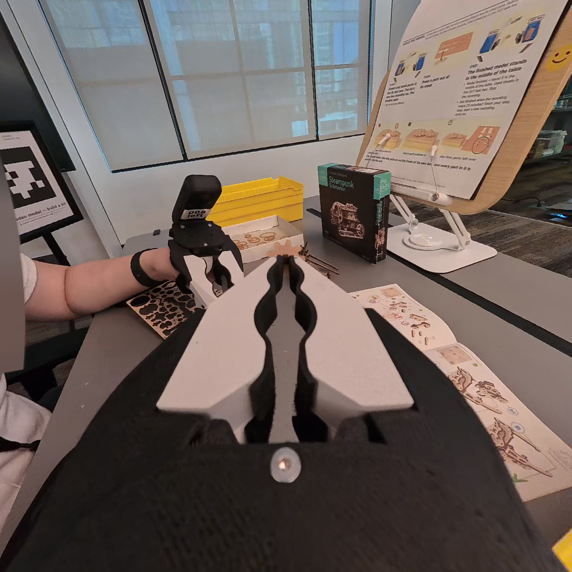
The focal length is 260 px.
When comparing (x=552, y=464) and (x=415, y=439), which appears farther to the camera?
(x=552, y=464)

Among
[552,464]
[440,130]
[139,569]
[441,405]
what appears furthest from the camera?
[440,130]

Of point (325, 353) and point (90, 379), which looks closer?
point (325, 353)

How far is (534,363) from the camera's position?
0.301m

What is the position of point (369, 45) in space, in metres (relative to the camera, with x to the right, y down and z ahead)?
(0.929, -2.669, 2.864)

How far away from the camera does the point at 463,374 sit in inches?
11.60

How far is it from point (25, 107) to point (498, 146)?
1618 mm

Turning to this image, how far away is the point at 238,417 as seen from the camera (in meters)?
0.071

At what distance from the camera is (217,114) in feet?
8.817

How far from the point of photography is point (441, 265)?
1.603ft

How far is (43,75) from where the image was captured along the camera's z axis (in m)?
2.098

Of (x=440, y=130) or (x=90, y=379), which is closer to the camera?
(x=90, y=379)

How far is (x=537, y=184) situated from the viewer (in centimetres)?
315.6

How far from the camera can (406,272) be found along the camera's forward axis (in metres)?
0.490

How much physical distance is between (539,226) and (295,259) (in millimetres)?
2973

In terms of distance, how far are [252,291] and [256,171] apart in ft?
10.531

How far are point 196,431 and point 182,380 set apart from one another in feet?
0.049

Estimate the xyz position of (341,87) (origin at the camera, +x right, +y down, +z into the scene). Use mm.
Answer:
(640, -2292, 2994)

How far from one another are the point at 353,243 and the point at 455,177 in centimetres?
22.0

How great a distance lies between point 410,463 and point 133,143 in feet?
10.643

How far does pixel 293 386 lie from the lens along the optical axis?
0.315 m

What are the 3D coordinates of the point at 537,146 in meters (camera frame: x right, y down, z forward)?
(3.535, -1.974, 3.633)

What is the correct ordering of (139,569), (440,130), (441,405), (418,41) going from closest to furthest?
1. (139,569)
2. (441,405)
3. (440,130)
4. (418,41)
